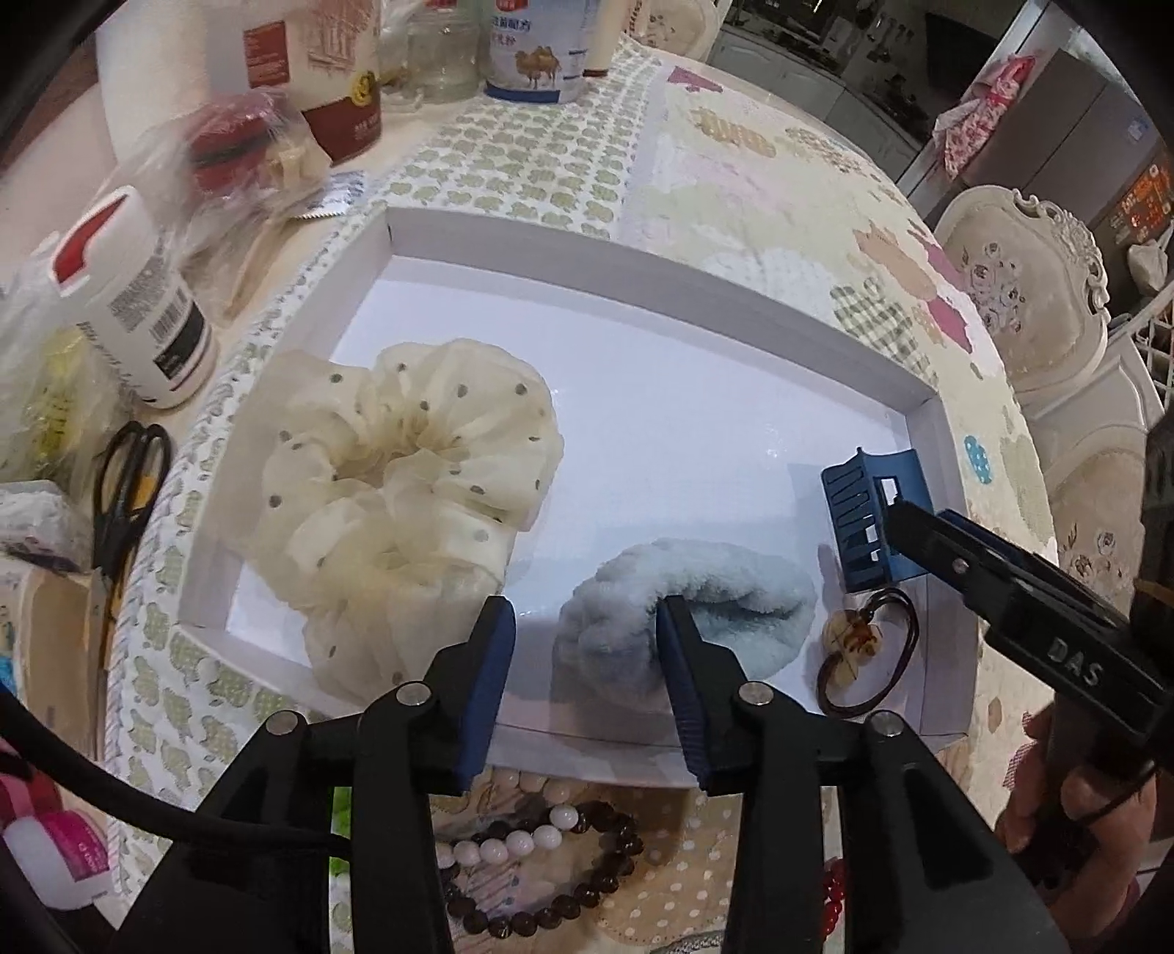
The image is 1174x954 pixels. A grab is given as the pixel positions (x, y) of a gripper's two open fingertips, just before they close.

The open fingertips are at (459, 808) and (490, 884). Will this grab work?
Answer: Yes

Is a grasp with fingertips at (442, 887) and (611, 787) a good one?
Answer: No

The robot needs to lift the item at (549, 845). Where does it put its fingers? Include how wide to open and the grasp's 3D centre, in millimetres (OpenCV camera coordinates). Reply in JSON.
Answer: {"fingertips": [[496, 798], [539, 871]], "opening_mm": 34, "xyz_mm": [-24, 118, 122]}

